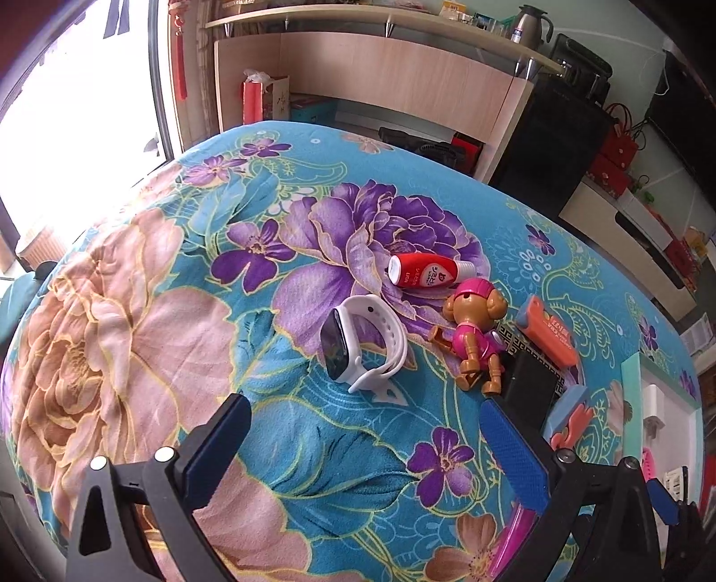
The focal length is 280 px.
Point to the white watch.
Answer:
[364,341]

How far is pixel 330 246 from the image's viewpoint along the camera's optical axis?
0.217m

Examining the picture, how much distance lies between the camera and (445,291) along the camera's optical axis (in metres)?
0.217

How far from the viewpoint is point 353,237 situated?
227 millimetres

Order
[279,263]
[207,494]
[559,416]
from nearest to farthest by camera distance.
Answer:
[207,494] → [559,416] → [279,263]

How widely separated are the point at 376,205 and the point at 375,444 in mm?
216

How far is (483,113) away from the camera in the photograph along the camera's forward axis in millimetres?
917

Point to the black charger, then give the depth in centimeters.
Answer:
[527,385], 15.2 centimeters

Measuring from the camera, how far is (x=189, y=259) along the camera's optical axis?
0.184m

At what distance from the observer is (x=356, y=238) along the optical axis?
227mm

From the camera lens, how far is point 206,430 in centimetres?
7.8

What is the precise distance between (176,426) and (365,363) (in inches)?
4.99

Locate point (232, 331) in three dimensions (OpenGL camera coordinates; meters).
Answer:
(-0.085, -0.011, -0.165)

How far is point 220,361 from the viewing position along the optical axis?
152 mm

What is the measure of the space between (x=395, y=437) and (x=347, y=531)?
6.3 cm

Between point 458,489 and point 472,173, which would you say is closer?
point 458,489

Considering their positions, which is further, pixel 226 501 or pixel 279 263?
pixel 279 263

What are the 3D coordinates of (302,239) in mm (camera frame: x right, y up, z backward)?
(-50, 62, -216)

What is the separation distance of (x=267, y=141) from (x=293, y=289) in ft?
0.858
